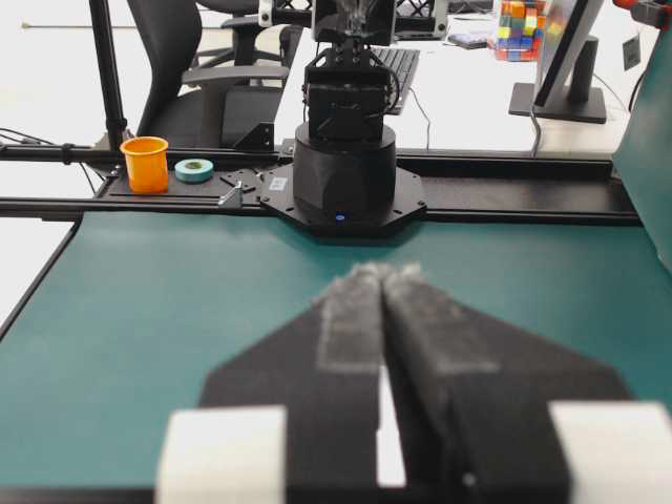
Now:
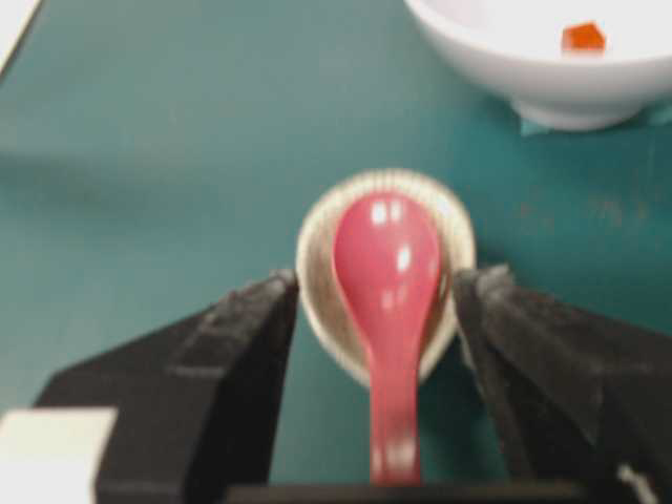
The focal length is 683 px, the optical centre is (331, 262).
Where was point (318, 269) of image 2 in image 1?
out of view
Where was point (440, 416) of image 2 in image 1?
out of view
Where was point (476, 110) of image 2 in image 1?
out of view
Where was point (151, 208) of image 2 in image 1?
out of view
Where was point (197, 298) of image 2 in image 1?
out of view
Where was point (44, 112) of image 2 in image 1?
out of view
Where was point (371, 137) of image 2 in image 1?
out of view
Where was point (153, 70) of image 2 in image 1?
[58, 450]
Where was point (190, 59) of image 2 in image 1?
[88, 444]
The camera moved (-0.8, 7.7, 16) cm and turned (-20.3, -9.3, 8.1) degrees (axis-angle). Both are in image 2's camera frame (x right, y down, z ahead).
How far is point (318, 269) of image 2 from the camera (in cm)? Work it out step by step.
In image 1: out of view, so can't triangulate
Depth ≈ 23.7 cm
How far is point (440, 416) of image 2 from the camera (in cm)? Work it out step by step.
In image 1: out of view, so can't triangulate
Depth ≈ 22.2 cm
